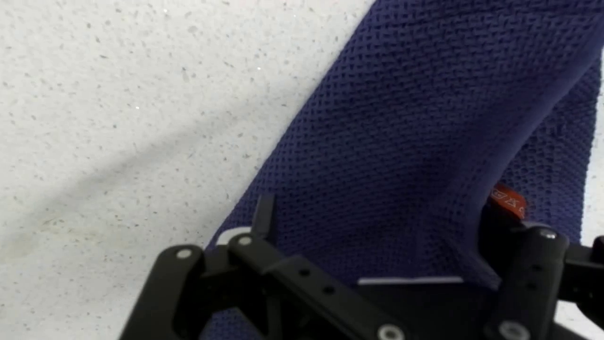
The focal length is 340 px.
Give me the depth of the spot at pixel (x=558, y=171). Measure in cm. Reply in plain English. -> Looks like 19.9 centimeters.
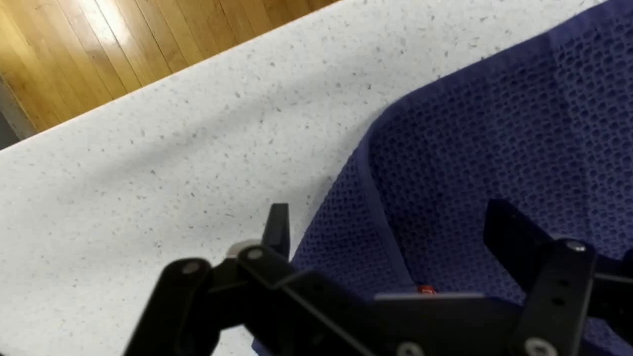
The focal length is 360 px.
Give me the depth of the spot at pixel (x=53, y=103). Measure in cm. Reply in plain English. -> Looks like 127.0 centimeters.
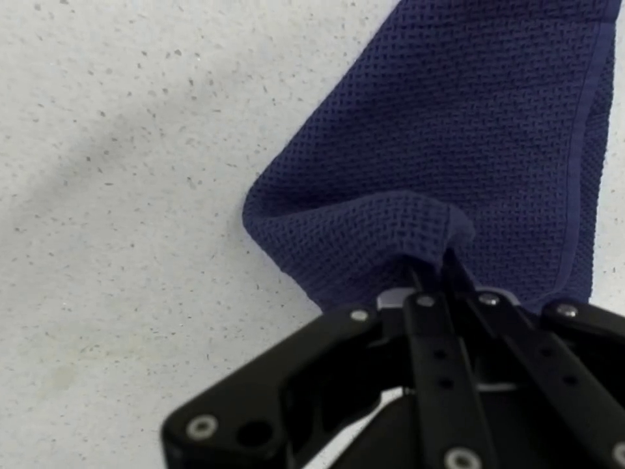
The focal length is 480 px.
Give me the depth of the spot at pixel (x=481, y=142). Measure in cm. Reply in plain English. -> Looks like 23.9 centimeters.
